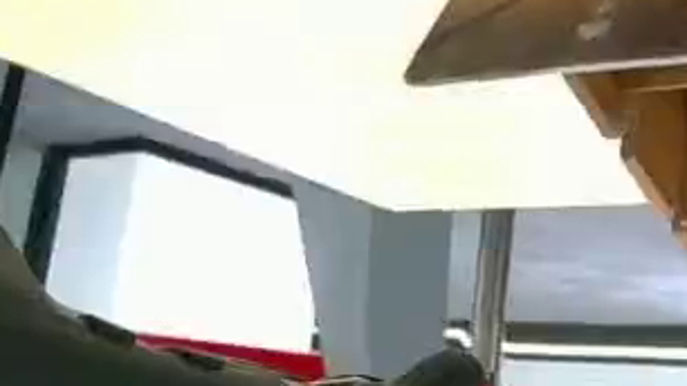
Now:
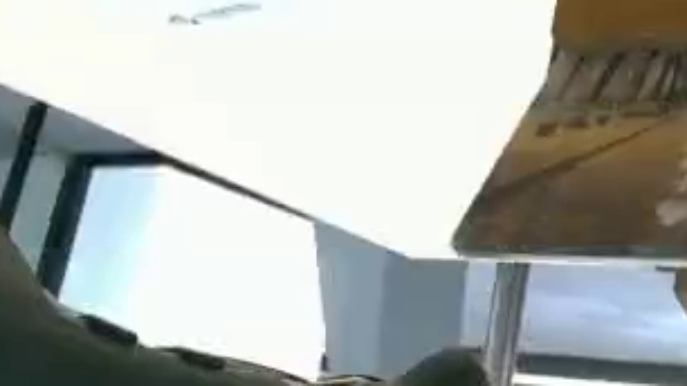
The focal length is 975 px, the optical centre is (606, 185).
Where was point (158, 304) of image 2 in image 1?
[147, 291]
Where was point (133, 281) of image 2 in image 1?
[120, 270]
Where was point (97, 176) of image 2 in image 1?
[74, 163]
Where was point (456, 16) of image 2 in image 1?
out of view
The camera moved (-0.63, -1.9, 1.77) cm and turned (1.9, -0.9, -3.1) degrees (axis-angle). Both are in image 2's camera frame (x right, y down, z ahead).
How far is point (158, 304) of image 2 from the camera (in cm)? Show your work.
In image 1: (147, 291)
Lens distortion: small
Without the rotation = (147, 291) rotated by (-1.9, 0.9, 3.1) degrees = (158, 298)
Shift in y = 298 − 304 = -6 px, too small to triangulate
Depth ≈ 333.4 cm
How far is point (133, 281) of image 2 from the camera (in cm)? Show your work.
In image 1: (120, 270)
Lens distortion: small
Without the rotation = (120, 270) rotated by (-1.9, 0.9, 3.1) degrees = (133, 276)
Shift in y = 276 − 281 = -5 px, too small to triangulate
Depth ≈ 329.3 cm
